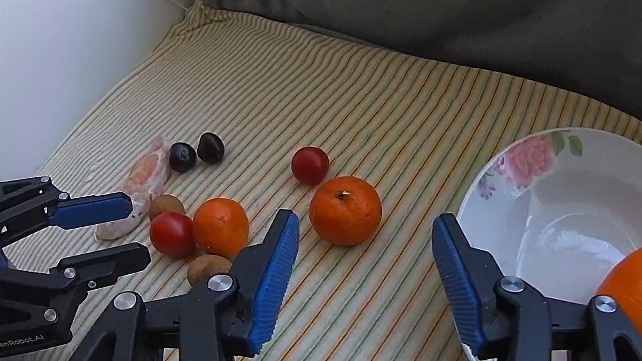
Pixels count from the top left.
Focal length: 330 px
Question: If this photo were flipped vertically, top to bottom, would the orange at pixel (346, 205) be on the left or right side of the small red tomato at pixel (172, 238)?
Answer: Right.

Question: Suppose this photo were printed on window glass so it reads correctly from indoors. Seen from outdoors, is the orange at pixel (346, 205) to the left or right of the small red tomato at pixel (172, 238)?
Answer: Left.

